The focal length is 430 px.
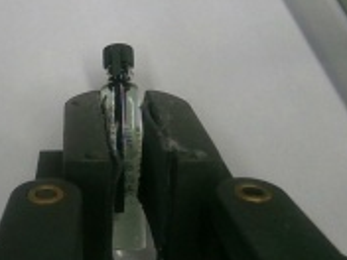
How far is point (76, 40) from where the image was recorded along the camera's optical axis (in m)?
0.12

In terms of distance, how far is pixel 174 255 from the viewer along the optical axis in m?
0.08

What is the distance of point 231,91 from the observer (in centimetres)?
12.6

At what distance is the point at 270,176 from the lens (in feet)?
0.39

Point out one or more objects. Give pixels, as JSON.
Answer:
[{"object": "small clear vial", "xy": [117, 62]}]

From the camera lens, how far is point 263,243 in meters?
0.06

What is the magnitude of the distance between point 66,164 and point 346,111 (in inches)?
3.34

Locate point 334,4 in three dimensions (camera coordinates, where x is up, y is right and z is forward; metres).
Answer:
(0.038, 0.048, 0.142)

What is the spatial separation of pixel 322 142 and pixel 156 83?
0.05m

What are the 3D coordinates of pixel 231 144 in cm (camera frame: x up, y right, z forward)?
(-0.4, 1.5, 12.0)

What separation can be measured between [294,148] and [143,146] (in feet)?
0.15

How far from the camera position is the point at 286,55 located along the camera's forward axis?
13.3 centimetres

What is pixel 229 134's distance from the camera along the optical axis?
0.395 ft

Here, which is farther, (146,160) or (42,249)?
(146,160)

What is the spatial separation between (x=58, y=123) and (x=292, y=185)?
0.06 m

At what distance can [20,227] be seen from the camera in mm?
62

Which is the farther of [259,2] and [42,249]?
[259,2]

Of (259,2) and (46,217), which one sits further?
(259,2)
